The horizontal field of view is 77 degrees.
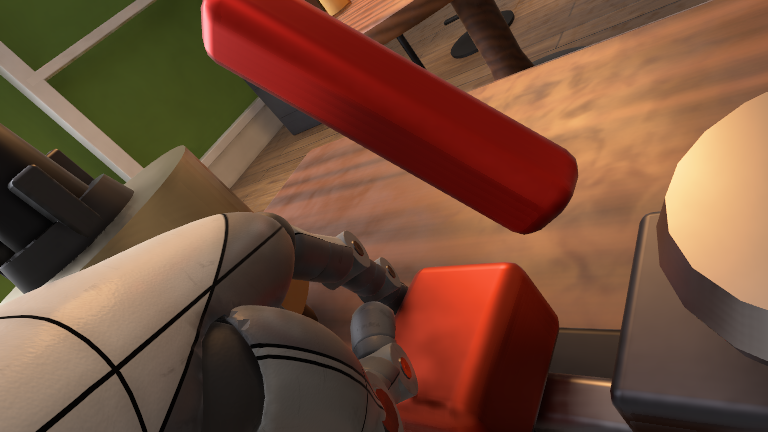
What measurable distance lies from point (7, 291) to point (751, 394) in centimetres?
417.7

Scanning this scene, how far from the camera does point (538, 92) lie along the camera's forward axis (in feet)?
1.394

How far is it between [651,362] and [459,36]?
3.490 m

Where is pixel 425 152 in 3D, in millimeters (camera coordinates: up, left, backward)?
(13, -9, -103)

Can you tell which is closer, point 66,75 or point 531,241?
point 531,241

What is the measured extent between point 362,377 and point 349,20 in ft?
5.323

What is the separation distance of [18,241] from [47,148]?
158.59 inches

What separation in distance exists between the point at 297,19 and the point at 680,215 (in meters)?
0.085

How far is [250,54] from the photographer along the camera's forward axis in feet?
0.340

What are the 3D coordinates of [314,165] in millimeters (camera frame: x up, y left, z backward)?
(68, 94, -657)

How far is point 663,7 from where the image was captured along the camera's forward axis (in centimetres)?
198.6

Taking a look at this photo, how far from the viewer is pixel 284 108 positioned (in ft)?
12.896

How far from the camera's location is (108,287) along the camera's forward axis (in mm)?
74

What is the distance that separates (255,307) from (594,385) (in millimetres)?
142

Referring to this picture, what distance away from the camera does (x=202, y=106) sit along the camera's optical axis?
4.468 metres

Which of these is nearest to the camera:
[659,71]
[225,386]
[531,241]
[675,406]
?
[225,386]

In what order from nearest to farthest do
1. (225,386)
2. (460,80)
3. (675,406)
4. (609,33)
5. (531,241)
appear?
(225,386), (675,406), (531,241), (609,33), (460,80)

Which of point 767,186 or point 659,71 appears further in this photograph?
point 659,71

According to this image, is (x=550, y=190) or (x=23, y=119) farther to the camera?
(x=23, y=119)

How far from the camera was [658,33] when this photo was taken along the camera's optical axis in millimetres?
376

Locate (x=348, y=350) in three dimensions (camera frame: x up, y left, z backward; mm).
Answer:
(-29, 8, -106)

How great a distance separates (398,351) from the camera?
0.162 m

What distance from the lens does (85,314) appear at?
67mm
